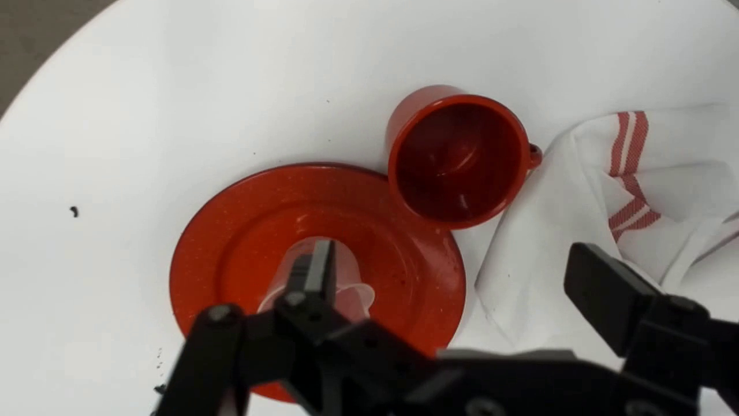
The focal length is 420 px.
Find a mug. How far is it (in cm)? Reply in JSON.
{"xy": [462, 161], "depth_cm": 33.5}
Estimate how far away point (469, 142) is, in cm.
32.9
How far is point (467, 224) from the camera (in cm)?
28.8
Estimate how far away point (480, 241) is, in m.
0.378
